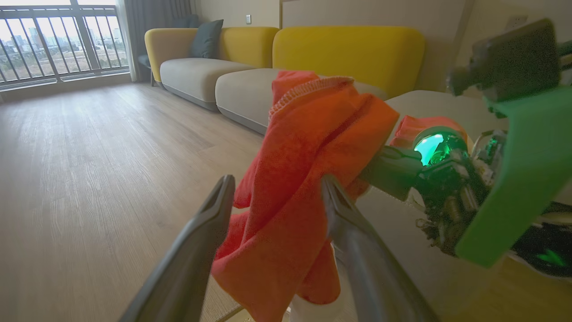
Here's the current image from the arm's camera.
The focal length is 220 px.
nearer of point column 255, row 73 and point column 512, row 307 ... point column 512, row 307
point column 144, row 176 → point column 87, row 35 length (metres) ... 2.9
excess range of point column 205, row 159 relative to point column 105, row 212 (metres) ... 0.4
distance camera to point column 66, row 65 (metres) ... 2.7
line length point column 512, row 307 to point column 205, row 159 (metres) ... 1.3
